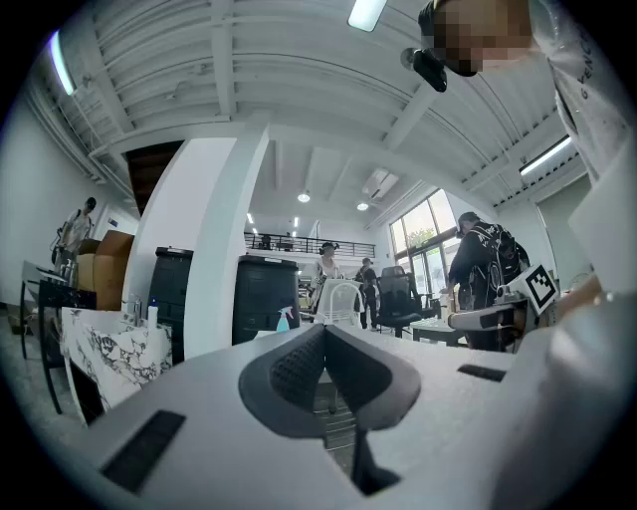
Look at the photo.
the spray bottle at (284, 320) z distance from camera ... 0.84 meters
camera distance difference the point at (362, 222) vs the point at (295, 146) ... 3.04 meters
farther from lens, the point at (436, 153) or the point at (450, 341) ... the point at (436, 153)
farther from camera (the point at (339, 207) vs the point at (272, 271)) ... the point at (339, 207)
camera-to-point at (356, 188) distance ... 5.98 meters
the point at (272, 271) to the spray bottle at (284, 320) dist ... 0.42 meters
